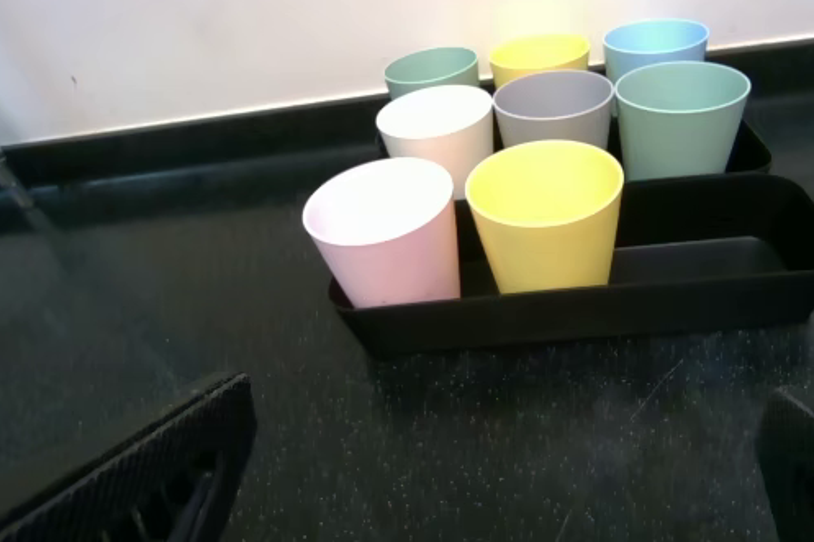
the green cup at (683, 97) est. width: 2.8 in.
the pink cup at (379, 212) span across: 2.8 in.
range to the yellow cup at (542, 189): 12.6 in.
